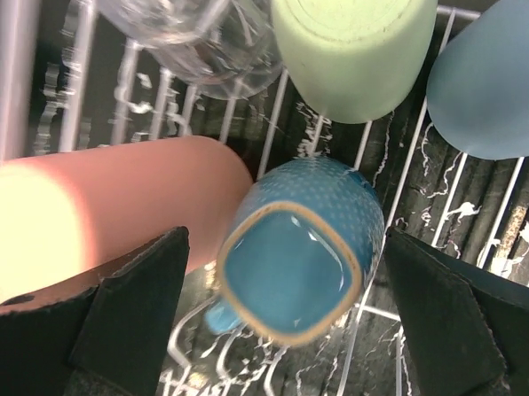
After a top-bottom mirror of this image, would the salmon-pink tumbler @ (77, 209) sit in the left or right half? Left.
Suppose the camera were aimed squarely at the blue cup @ (298, 254). Which way, right or left, should it pan to center the salmon-pink tumbler @ (77, 209)? Left.
